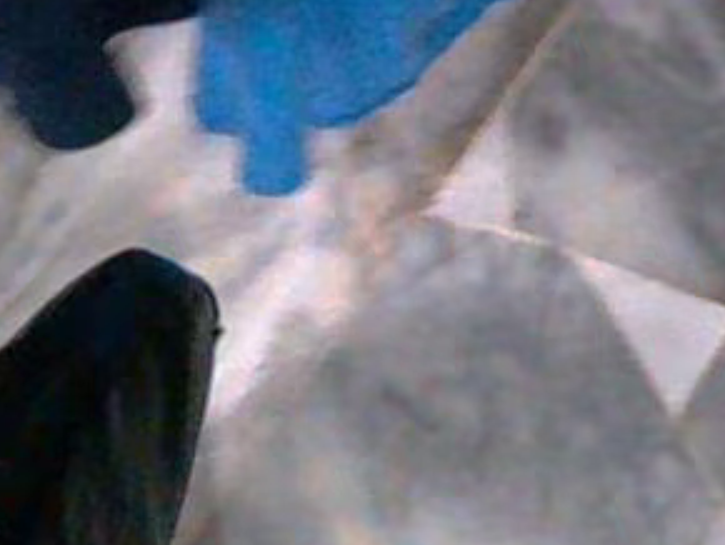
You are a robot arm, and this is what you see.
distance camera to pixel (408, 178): 79 centimetres.
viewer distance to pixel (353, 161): 79 centimetres.
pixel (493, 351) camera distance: 73 centimetres.
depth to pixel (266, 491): 69 centimetres.
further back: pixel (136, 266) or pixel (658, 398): Pixel (658, 398).
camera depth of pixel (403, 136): 80 centimetres.
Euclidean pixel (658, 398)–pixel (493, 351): 13 centimetres.
